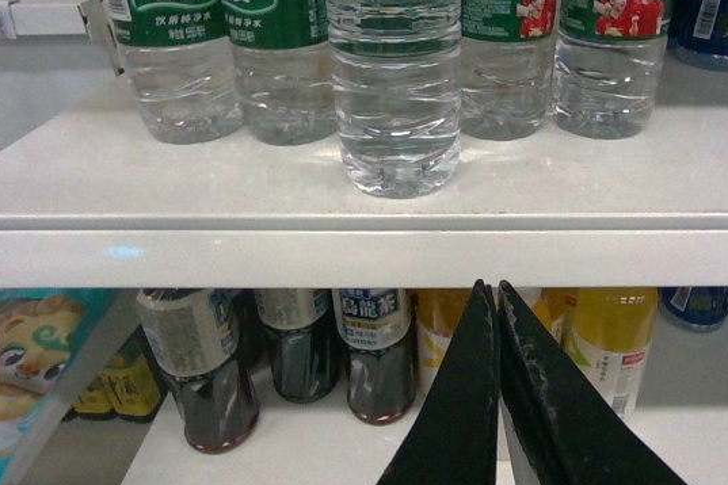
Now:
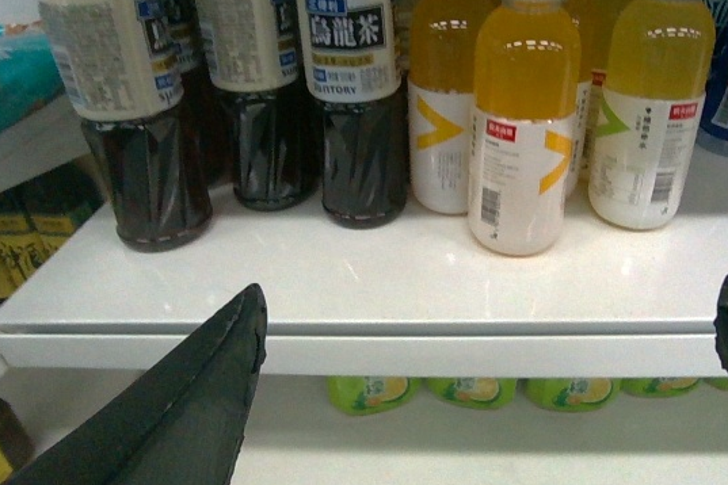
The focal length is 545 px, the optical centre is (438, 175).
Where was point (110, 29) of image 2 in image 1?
[191, 321]
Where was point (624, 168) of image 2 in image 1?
hidden
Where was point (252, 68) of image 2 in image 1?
[293, 314]
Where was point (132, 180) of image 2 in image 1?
[201, 409]
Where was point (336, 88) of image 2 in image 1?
[361, 339]
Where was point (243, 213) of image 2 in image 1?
[285, 404]
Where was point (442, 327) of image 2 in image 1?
out of view
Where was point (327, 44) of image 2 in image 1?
[354, 312]
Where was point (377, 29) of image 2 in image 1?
[392, 299]
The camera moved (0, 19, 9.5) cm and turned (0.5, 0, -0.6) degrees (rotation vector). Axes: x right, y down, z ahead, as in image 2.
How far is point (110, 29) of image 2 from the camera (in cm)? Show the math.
In image 1: (191, 321)
Lens distortion: small
Corrected for the turn = (191, 321) rotated by (-0.5, 0, 0.6) degrees = (189, 324)
Parallax in y = 324 - 29 = 295 px
Pixels from centre = 324 - 175 = 149 px
Depth = (focal length * move down - pixels from centre * move ahead) / parallax = (545 * 19 - 149 * 9.5) / 295 = (10355 - 1415.5) / 295 = 8939.5 / 295 = 30.3 cm
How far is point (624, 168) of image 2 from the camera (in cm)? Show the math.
In image 1: hidden, so can't triangulate
Depth by eye ≈ 37.1 cm
